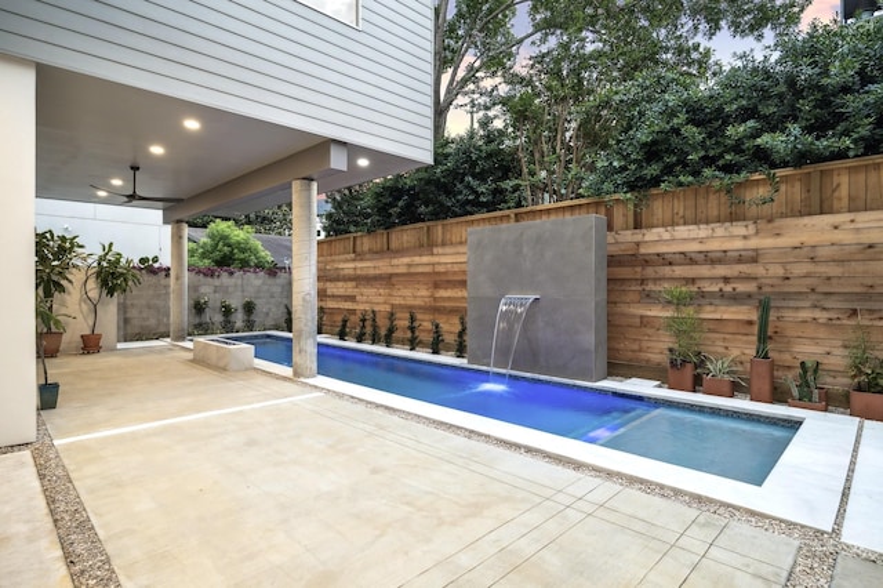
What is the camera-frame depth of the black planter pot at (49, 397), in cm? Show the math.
Opposite edges: (49, 382), (49, 410)
True size across the view ≈ 28.6 cm
Size in the image = 410 − 382 = 28 px
Focal length ≈ 460 px
Distance from the camera = focal length × true size / size in the image = 460 × 28.6 / 28 = 469.9 cm
